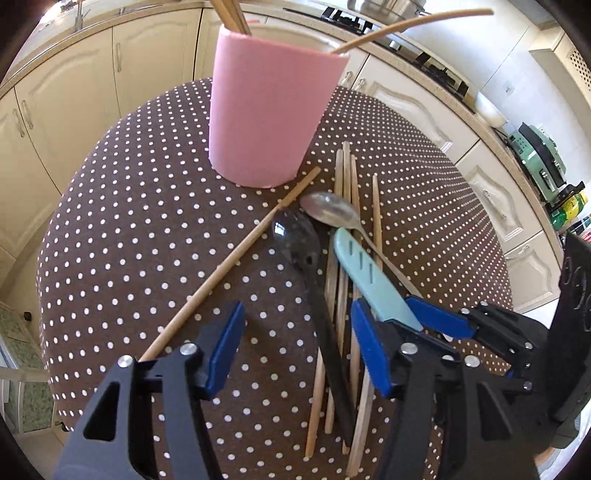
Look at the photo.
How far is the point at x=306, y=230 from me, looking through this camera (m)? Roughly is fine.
About 0.14 metres from the camera.
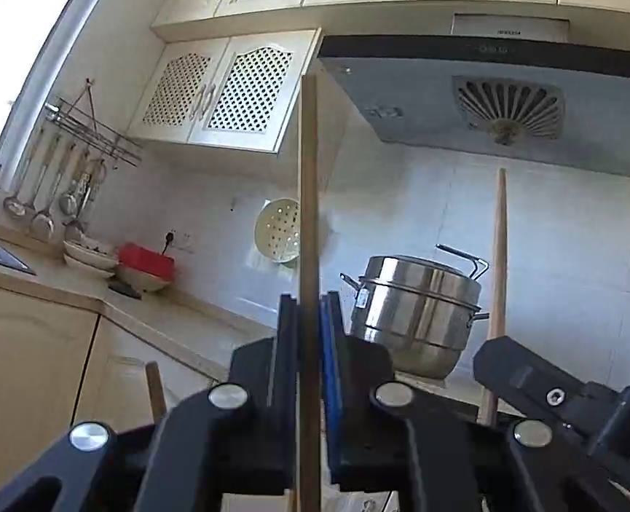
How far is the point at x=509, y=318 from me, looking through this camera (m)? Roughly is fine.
About 1.17 metres from the camera.
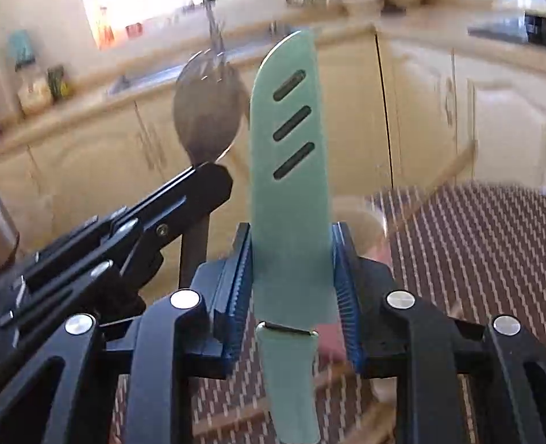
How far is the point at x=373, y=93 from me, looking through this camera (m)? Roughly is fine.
About 1.21 metres from the camera.
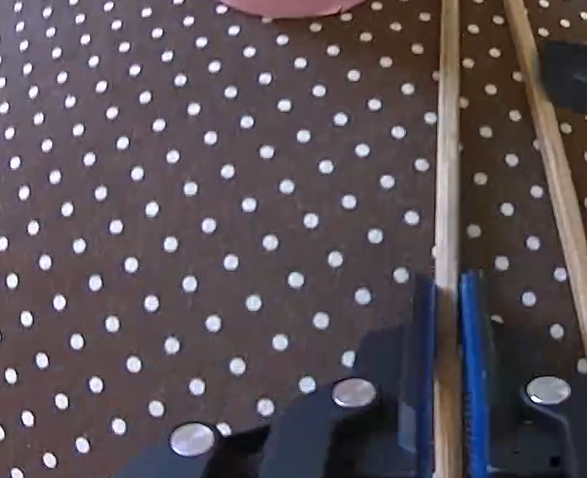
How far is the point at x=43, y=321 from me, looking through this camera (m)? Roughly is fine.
About 0.13 metres from the camera.
